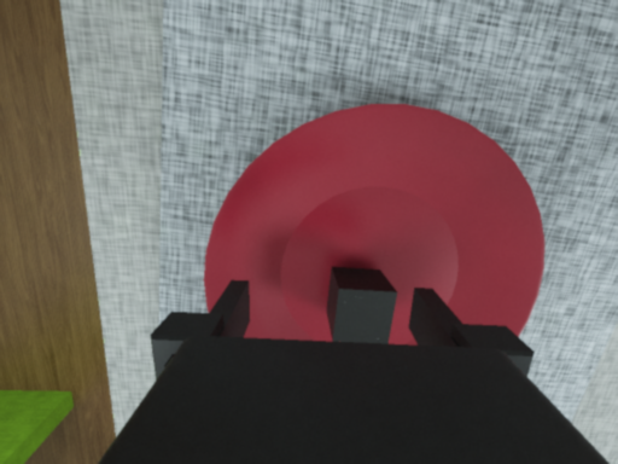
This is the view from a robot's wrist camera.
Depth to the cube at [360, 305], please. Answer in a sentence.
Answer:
From the viewpoint of this photo, the cube at [360, 305] is 0.185 meters away.
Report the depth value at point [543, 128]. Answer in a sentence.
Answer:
The depth of point [543, 128] is 0.204 meters.
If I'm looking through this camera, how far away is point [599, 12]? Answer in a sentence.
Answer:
The z-distance from the camera to point [599, 12] is 0.187 meters.
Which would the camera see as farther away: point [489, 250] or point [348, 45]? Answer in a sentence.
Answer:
For point [489, 250] versus point [348, 45], the deeper object is point [489, 250].
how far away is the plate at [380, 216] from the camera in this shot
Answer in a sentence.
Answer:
The plate at [380, 216] sits 0.211 meters from the camera.
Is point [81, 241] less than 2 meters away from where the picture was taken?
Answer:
Yes.
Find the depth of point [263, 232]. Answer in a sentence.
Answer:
The z-distance from the camera to point [263, 232] is 0.203 meters.
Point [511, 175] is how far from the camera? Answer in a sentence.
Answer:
Point [511, 175] is at a depth of 0.189 meters.
